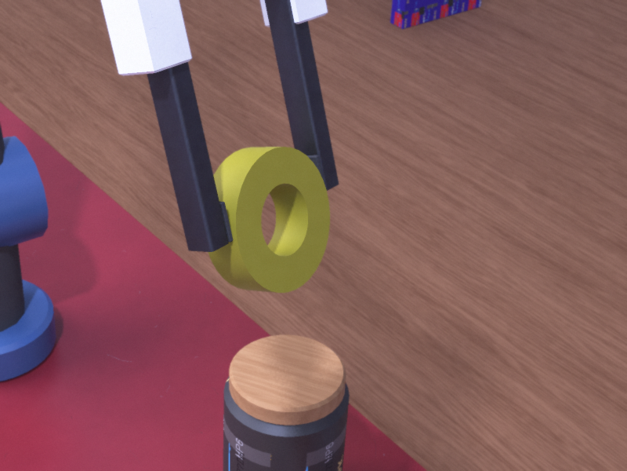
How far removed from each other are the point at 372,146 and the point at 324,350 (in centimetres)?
185.7

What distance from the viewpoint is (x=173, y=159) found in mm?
453

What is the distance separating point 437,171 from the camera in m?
2.506

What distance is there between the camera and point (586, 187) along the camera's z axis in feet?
8.146

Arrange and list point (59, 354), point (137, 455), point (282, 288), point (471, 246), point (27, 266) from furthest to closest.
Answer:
point (471, 246)
point (27, 266)
point (59, 354)
point (137, 455)
point (282, 288)

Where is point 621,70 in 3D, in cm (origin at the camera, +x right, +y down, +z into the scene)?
(83.1, -44.4, 301.4)

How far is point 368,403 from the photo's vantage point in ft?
6.081

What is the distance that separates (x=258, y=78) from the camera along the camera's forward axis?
2.851 metres

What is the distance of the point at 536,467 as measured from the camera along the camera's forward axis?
175.0 cm

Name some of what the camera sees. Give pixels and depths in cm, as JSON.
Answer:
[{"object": "jar", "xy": [285, 407], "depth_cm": 70.7}]

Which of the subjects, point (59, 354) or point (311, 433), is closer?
point (311, 433)

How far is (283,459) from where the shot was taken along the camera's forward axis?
72.5cm

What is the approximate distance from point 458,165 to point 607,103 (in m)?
0.547

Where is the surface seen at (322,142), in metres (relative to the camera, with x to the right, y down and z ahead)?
(0.004, -0.043, 0.513)

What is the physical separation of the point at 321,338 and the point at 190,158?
5.107ft

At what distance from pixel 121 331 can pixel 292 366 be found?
0.901ft

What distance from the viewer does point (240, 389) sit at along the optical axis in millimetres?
719

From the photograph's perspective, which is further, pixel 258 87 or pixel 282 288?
pixel 258 87
